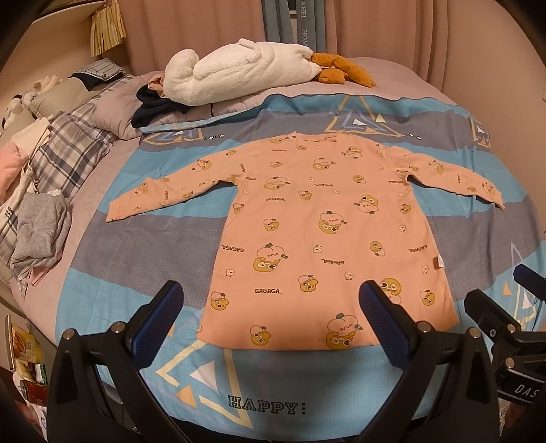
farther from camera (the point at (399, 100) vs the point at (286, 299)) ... the point at (399, 100)
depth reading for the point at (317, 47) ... 36.9 inches
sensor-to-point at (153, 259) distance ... 12.1 inches
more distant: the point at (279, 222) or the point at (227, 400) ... the point at (279, 222)
